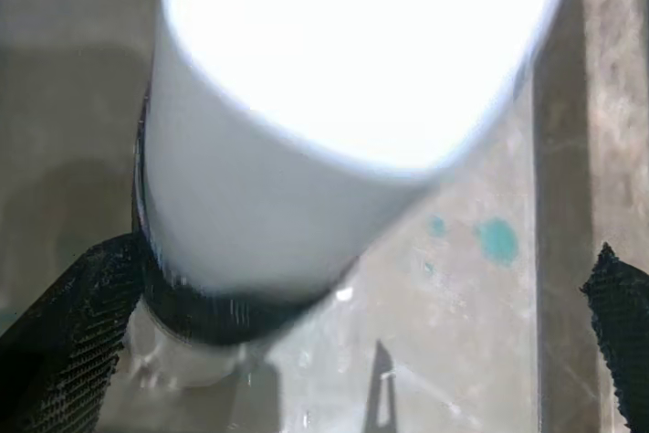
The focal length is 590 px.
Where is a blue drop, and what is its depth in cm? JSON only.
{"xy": [498, 239], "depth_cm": 35.3}
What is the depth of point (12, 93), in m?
0.32
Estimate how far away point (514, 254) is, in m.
0.35
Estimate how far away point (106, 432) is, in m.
0.27
